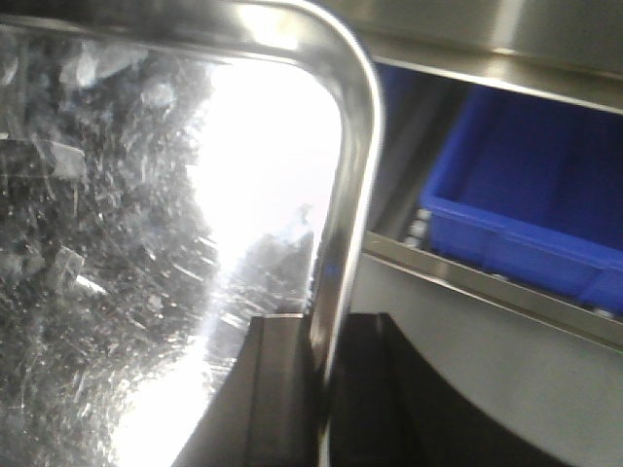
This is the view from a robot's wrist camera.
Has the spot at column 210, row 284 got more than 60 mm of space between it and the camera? Yes
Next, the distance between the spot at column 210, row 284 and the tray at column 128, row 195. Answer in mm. 44
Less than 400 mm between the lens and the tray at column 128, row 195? Yes
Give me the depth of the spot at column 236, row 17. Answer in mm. 150
